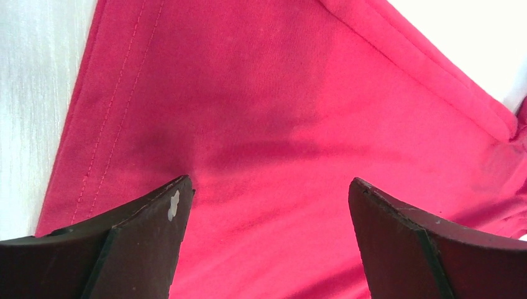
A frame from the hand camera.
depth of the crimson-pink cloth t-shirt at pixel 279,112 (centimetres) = 16.8
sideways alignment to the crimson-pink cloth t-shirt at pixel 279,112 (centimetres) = right: 0.7
